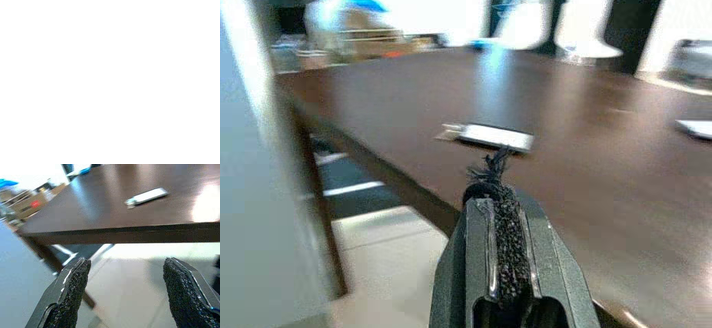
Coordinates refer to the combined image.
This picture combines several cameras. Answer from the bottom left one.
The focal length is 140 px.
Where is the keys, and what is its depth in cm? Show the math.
Location: (147, 196)
Endpoints: (126, 204), (165, 190)
Size in the image = sqrt((165 - 126)^2 + (204 - 190)^2) = 41 px
Actual size: about 11.1 cm
Depth = focal length * actual size / size in the image = 140 * 11.1 / 41 = 37.9 cm
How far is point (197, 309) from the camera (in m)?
0.066
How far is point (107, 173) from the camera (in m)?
0.838
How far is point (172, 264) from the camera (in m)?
0.098
